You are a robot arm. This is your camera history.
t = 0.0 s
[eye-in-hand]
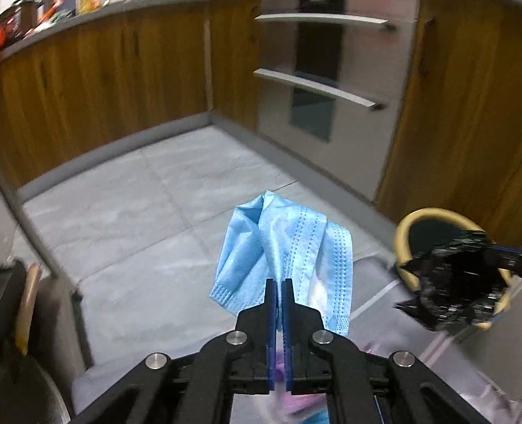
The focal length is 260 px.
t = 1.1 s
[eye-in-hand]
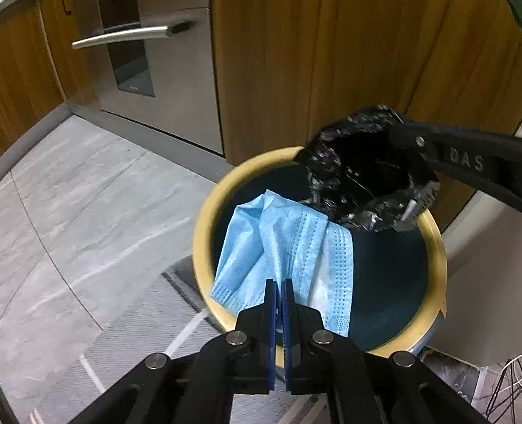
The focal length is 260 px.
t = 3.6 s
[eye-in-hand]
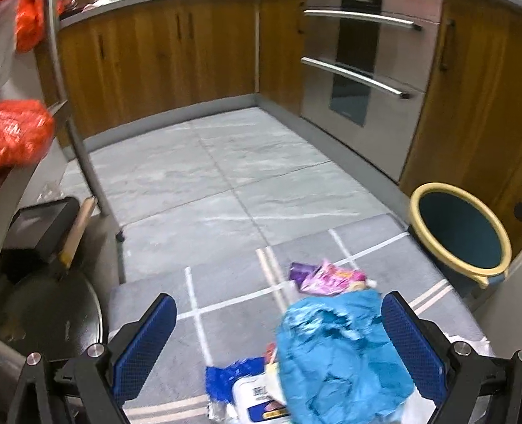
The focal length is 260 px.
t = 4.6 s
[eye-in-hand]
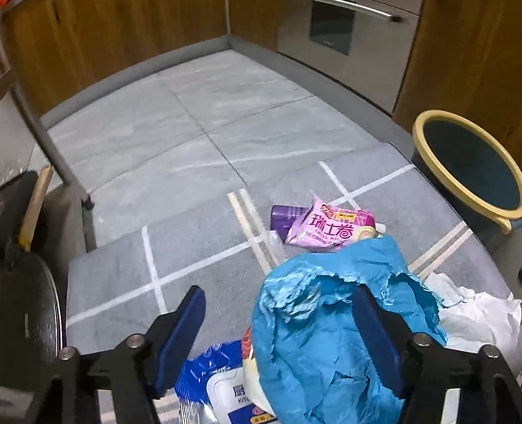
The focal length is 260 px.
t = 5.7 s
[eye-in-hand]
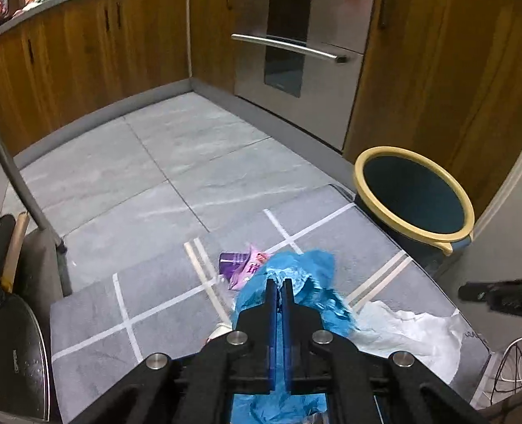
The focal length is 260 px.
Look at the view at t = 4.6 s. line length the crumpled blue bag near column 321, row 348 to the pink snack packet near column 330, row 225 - 0.118 m
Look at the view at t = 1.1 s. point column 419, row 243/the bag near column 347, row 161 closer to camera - the bag near column 347, row 161
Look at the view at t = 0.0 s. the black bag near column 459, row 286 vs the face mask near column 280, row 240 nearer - the face mask
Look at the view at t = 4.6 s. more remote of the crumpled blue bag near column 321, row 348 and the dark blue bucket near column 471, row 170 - the dark blue bucket
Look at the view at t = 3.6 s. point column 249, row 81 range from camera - 1.402 m
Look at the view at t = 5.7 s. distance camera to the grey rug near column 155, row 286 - 0.303 m
